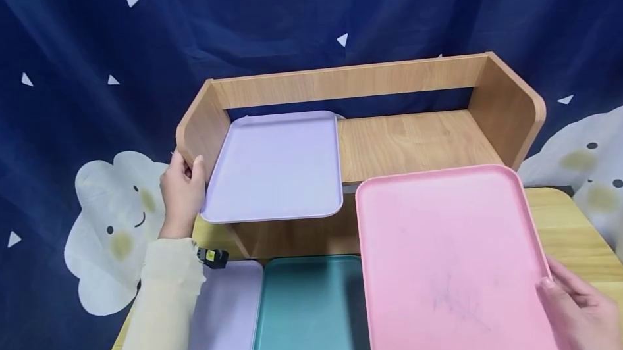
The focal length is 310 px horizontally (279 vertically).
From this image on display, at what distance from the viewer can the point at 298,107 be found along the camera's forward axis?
2.049 ft

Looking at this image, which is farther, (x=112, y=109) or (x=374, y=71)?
(x=112, y=109)

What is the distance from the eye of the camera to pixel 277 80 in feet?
1.844

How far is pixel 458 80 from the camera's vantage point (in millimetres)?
547

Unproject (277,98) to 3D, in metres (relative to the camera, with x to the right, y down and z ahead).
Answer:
(-0.063, -0.160, 0.592)

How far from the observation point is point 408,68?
1.778 ft

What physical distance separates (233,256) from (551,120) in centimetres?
75.7

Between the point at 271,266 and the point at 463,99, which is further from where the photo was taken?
the point at 271,266

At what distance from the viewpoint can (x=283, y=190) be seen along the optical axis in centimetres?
48.3

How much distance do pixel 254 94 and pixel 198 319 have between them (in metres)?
0.492

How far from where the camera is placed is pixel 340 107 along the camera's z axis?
0.621 meters

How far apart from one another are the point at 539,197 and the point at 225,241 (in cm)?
76.9

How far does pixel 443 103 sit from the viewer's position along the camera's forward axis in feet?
1.985

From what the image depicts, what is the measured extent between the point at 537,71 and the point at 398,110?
24.9 cm

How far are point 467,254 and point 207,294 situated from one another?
505mm

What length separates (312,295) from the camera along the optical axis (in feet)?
2.000

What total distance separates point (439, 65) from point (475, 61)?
57 millimetres

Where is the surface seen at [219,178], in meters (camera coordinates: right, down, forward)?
(-0.154, 0.007, 0.522)

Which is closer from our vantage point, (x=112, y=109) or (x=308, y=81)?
(x=308, y=81)

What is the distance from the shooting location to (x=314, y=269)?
660mm

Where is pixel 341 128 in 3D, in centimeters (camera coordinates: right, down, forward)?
(6.0, -10.2, 61.4)
